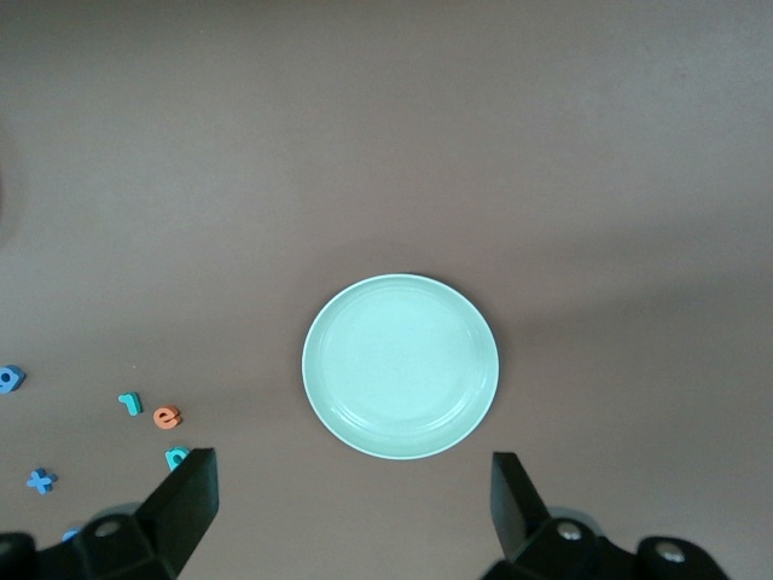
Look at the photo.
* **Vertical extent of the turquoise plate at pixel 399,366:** 0.016 m
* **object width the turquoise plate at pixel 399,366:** 0.198 m
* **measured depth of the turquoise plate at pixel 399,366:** 0.491 m
